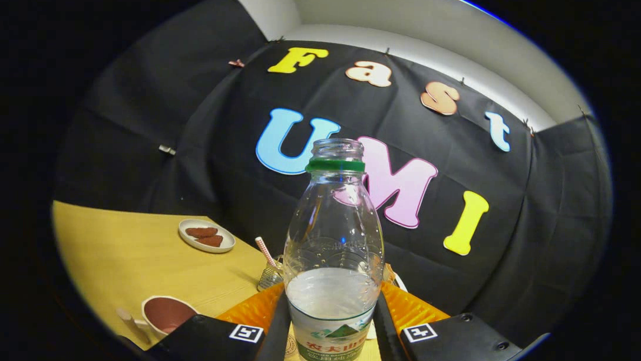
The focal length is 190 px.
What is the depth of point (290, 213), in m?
0.700
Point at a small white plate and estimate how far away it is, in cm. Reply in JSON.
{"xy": [191, 222], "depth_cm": 56.5}
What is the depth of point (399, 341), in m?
0.063
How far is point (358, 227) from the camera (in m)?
0.096
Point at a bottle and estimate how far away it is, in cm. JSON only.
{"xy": [333, 255], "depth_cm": 9.3}
